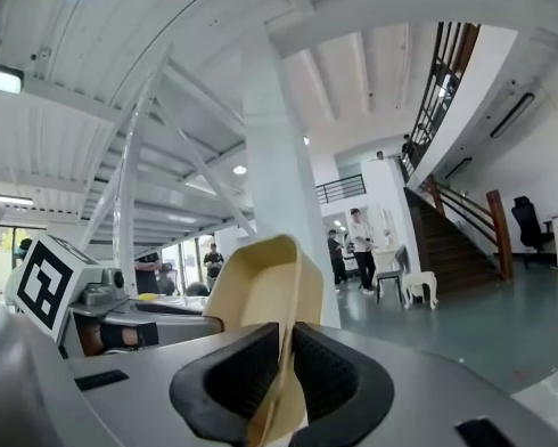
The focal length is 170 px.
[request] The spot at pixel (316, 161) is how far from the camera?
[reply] 19.8 feet
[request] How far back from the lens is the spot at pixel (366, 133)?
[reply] 17.3 feet
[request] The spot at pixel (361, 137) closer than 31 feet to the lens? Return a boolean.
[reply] true
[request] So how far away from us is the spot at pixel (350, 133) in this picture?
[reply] 18.1 feet
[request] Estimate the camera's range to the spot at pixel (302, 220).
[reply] 1.9 feet
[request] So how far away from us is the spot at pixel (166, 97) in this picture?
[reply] 1.9 feet
